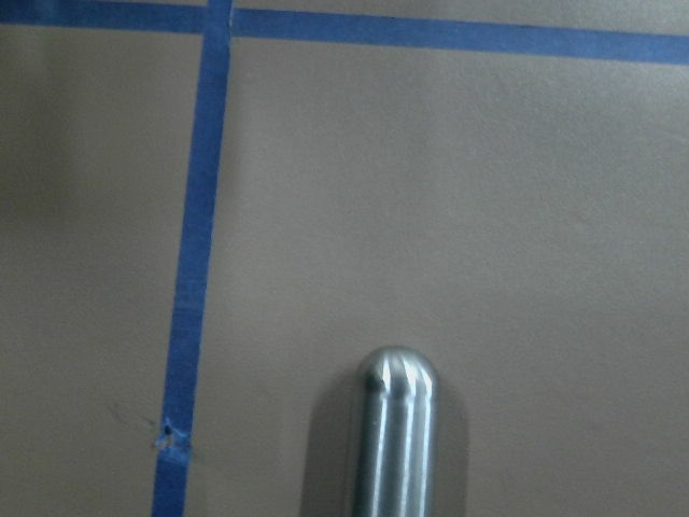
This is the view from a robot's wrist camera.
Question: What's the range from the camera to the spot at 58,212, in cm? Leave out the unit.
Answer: 15.8

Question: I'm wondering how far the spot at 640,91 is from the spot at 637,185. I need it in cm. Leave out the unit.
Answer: 3.1

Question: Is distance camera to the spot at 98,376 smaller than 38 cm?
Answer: Yes.

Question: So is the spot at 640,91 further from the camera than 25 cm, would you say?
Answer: No.

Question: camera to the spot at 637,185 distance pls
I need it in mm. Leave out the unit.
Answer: 155

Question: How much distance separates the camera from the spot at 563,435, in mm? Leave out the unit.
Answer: 149

